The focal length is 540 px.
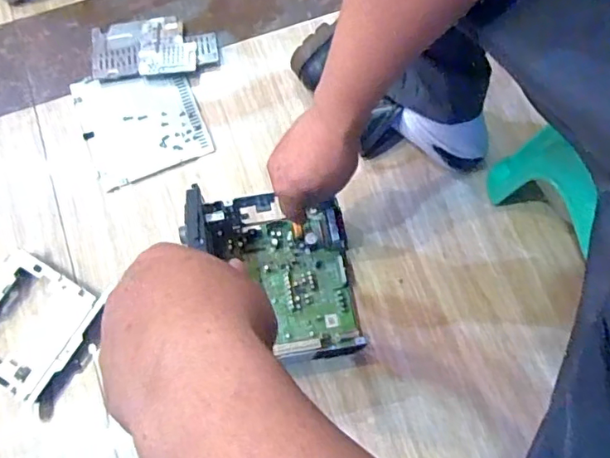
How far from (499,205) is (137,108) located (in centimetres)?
51.0

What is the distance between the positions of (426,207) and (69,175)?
483 mm

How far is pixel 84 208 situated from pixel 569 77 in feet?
1.944

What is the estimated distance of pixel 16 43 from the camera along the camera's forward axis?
787 mm

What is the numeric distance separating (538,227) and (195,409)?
0.618 m

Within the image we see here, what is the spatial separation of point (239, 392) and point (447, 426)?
52.2cm

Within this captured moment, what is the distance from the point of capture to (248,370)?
7.04 inches

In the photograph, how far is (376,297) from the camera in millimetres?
670

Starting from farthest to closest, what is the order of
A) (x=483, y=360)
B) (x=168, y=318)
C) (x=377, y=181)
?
(x=377, y=181)
(x=483, y=360)
(x=168, y=318)

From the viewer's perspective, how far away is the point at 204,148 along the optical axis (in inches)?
28.93

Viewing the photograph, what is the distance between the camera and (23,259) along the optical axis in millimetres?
672

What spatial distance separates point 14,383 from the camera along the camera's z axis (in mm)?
627

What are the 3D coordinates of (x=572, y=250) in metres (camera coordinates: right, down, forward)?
(0.335, 0.026, 0.675)

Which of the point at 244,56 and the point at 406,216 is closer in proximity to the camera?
the point at 406,216

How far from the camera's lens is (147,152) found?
737 mm

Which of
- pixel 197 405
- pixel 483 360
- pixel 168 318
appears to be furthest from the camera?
pixel 483 360

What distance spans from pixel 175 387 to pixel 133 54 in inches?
27.53

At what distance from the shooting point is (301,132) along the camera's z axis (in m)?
0.478

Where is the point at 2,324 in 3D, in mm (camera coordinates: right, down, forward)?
(-378, 119, 670)

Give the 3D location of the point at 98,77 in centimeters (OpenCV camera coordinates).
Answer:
(-29.7, -21.7, 77.0)

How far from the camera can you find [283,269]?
2.191 ft

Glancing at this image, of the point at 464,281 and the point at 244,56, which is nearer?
the point at 464,281

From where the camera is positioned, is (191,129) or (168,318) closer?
(168,318)
